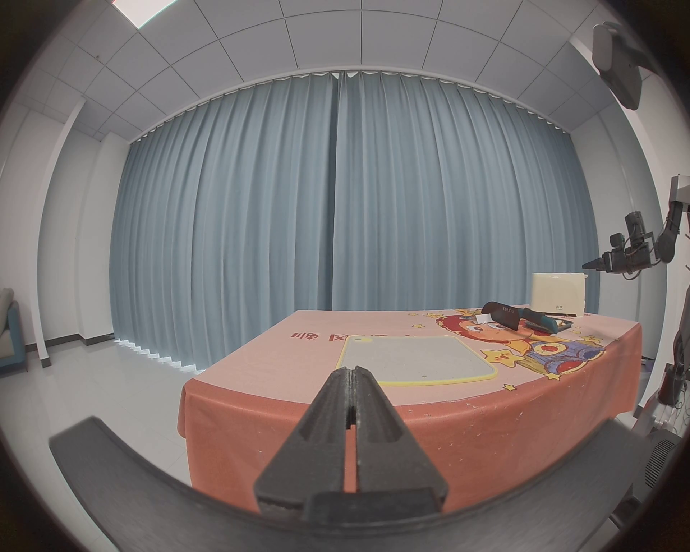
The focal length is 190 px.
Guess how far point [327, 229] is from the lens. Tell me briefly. 1.3 m, roughly.
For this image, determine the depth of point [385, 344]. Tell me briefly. Close to 0.4 m.
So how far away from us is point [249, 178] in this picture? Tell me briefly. 1.3 m, roughly.
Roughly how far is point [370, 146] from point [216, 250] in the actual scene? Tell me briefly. Estimated: 1.4 m.
